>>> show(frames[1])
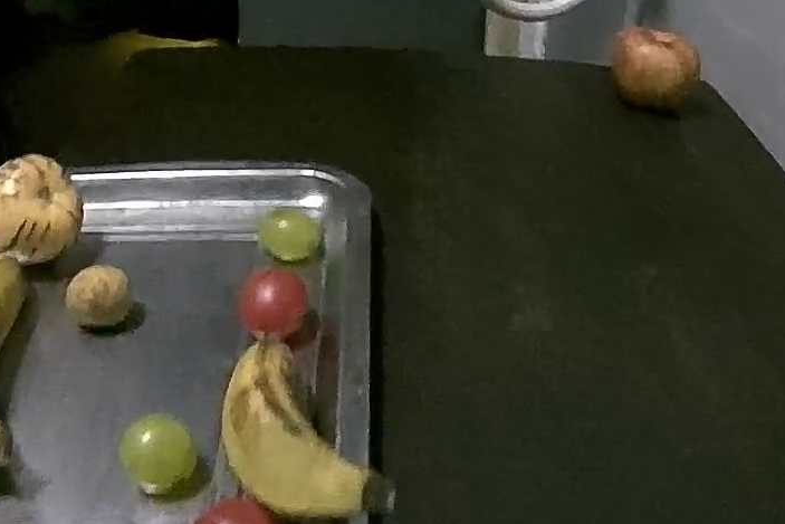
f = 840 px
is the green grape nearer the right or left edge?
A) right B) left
B)
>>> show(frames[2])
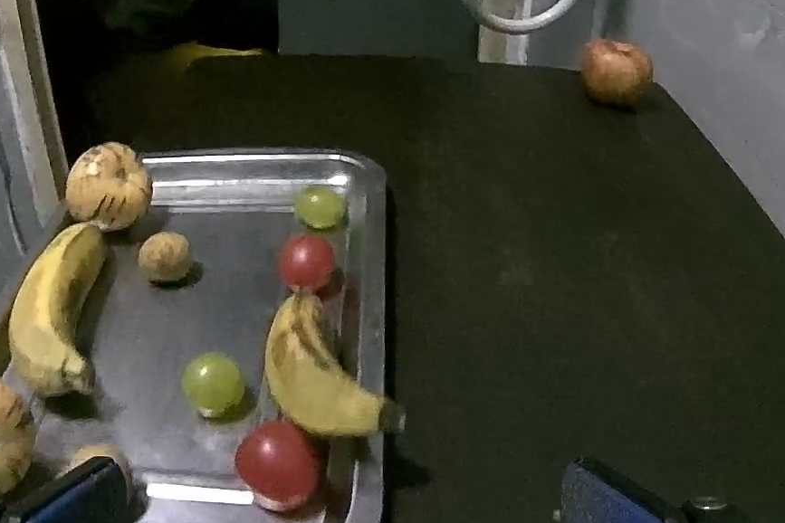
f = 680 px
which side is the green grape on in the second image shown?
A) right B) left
B)
